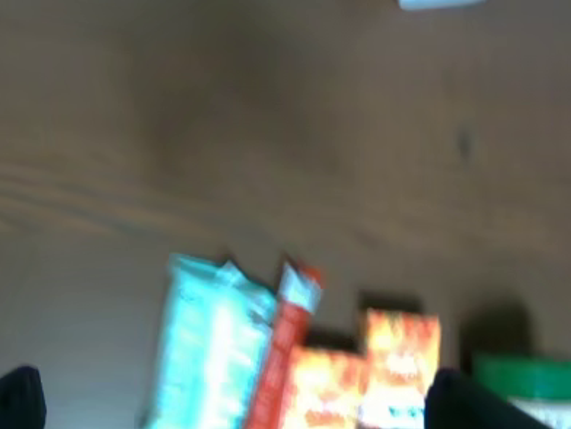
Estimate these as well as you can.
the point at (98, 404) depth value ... 30.3 centimetres
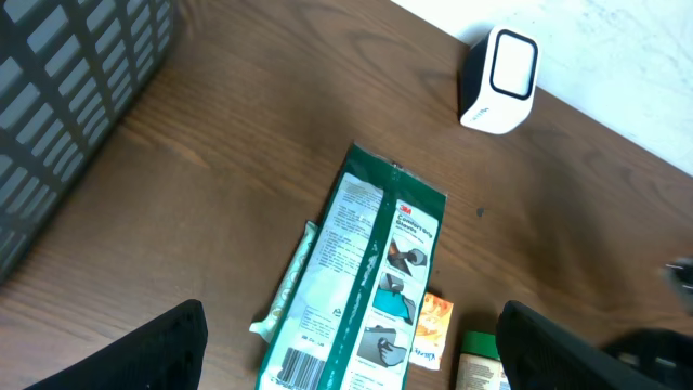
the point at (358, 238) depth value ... 37.6 centimetres
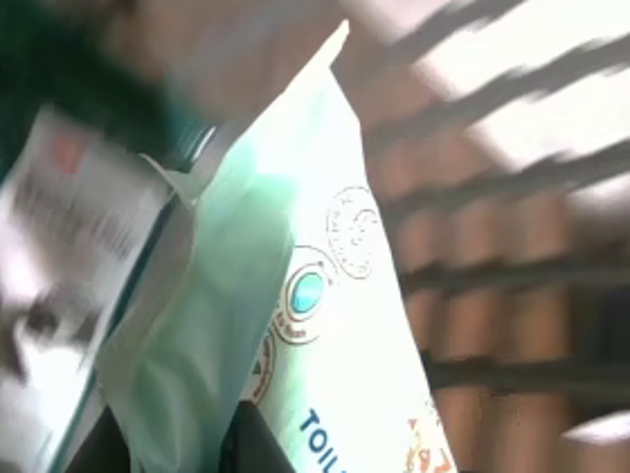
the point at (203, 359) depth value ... 9.5 centimetres
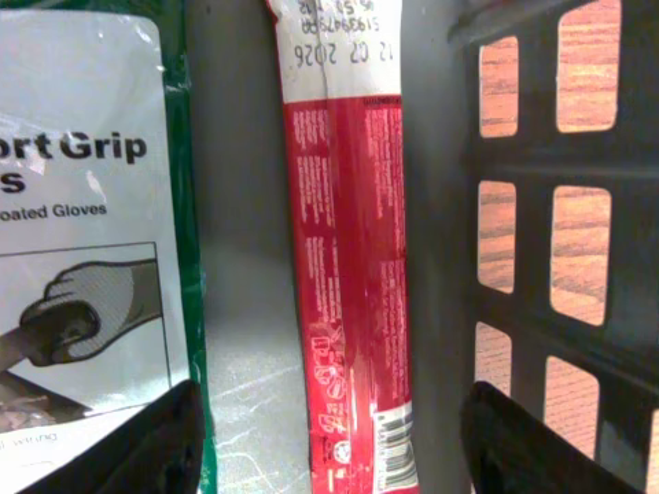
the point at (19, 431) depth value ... 9.9 centimetres
